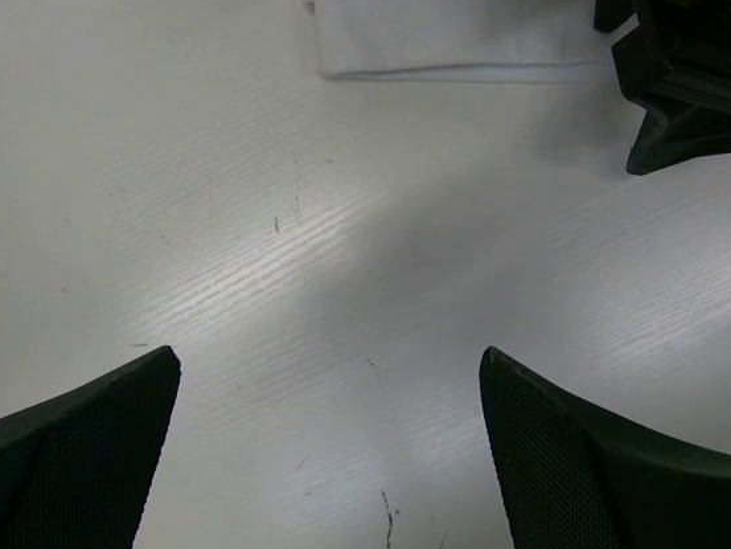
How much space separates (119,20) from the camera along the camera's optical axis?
304mm

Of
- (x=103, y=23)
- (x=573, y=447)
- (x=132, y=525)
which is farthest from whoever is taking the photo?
(x=103, y=23)

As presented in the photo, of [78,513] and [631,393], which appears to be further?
[631,393]

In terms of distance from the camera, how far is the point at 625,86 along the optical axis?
7.05 inches

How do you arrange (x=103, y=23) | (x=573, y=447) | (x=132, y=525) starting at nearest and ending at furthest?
1. (x=573, y=447)
2. (x=132, y=525)
3. (x=103, y=23)

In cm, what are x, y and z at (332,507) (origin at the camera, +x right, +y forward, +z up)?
(-2.1, 32.6, -15.0)

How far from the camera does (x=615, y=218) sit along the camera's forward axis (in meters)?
0.313

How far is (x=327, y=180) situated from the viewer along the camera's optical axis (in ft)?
1.020

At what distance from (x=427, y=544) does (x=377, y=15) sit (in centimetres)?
32.6

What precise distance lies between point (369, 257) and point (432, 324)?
0.185 feet

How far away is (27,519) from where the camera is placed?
76 mm

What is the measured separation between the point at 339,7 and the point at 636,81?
189 mm

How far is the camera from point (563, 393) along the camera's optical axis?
107mm

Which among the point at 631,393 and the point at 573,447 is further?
the point at 631,393

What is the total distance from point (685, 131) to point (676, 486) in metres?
0.216

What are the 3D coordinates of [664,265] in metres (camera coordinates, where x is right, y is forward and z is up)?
(0.178, 0.315, 0.005)

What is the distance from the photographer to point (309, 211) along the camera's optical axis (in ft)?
1.024

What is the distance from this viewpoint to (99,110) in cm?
30.7

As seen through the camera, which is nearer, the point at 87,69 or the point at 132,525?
the point at 132,525

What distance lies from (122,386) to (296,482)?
0.242 m

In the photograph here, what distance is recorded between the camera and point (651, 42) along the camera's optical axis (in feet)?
0.555

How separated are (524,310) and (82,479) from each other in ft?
0.886

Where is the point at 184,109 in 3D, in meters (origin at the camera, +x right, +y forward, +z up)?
(-0.108, 0.308, 0.098)
